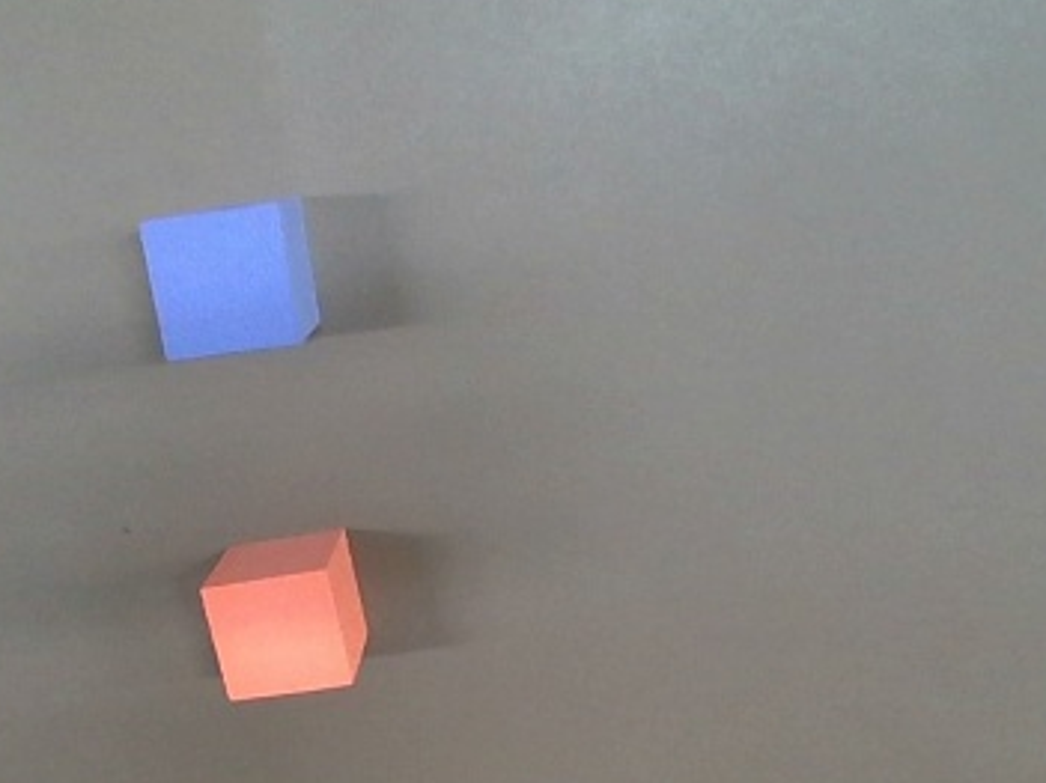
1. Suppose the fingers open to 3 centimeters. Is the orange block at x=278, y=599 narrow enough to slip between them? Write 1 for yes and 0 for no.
0
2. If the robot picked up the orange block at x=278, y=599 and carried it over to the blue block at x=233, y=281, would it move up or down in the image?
Up.
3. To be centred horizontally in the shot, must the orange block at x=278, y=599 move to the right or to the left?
Right.
